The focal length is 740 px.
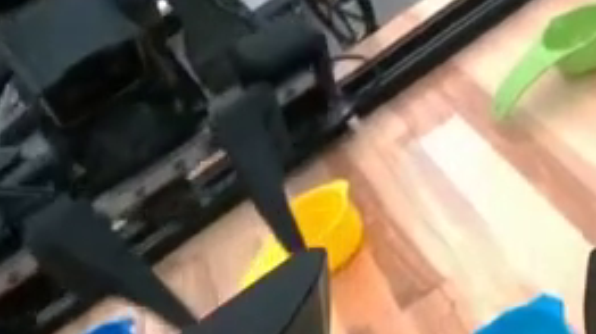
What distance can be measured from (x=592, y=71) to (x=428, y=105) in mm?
168

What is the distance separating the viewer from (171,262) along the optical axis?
2.552 ft

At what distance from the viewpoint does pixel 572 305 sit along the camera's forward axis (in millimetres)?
432

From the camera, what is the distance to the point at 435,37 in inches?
30.43

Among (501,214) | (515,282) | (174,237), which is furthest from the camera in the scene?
(174,237)

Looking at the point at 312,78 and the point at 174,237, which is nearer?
the point at 312,78

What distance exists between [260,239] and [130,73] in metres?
0.403

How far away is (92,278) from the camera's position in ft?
1.058

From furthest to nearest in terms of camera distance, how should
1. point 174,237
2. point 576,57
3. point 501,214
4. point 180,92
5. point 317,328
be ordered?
point 174,237
point 576,57
point 501,214
point 180,92
point 317,328

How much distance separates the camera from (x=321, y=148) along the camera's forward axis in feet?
2.532

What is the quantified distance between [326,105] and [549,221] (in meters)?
0.208

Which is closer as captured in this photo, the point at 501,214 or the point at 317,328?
the point at 317,328

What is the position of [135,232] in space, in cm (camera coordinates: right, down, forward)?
(-17.5, 7.2, 83.6)

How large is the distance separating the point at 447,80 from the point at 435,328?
31.7 centimetres

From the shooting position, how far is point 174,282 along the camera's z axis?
0.742 metres

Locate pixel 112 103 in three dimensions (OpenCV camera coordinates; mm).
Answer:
(-79, -28, 333)

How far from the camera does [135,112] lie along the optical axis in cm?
33.9

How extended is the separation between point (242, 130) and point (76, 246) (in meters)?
0.083

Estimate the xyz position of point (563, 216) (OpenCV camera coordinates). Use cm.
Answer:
(18.3, 3.5, 49.2)

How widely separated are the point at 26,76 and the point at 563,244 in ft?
1.117

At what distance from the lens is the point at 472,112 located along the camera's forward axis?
65.7cm

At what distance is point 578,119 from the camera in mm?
560

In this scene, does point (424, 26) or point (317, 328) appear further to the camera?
point (424, 26)
